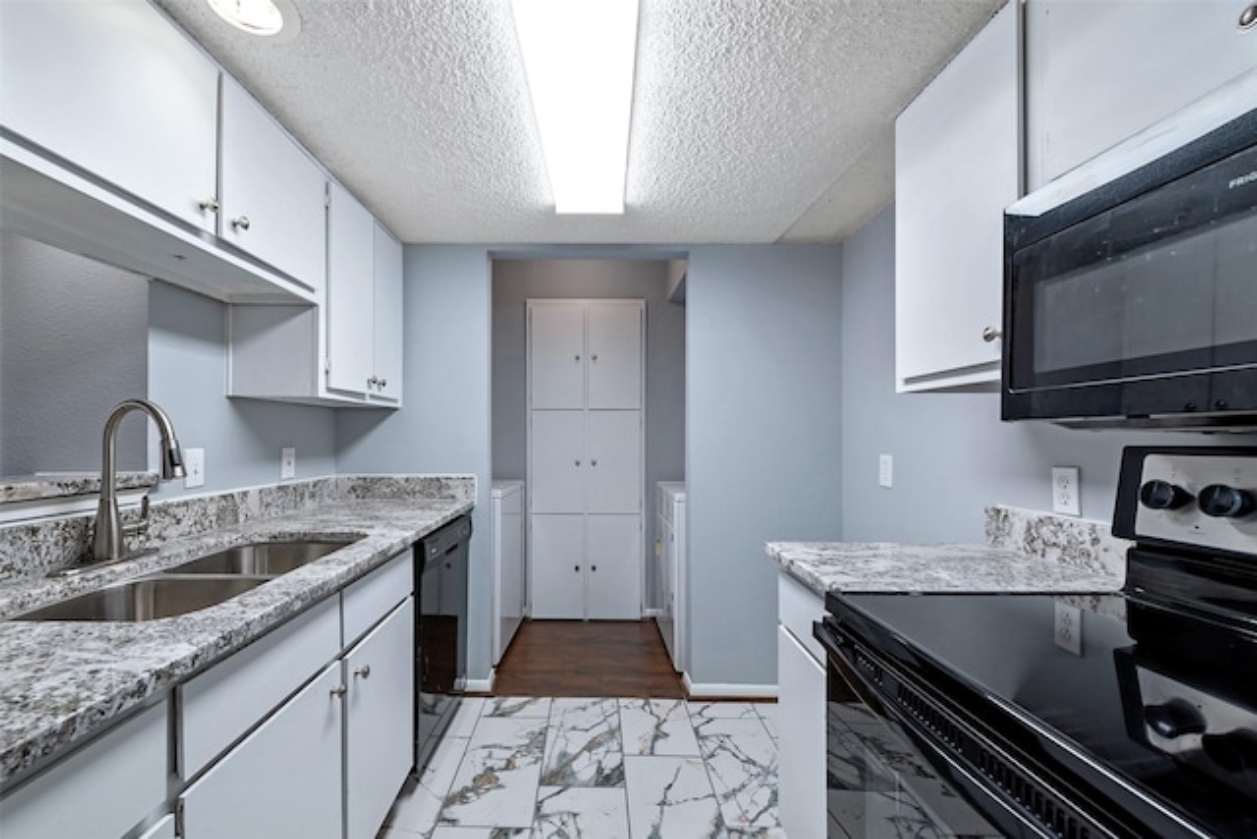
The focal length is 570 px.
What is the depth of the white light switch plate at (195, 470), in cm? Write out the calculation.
Opposite edges: (194, 447), (194, 487)
Physical span ≈ 12.4 cm
Span in the image = 487 − 447 = 40 px
Depth = focal length × physical span / span in the image = 570 × 12.4 / 40 = 176.7 cm
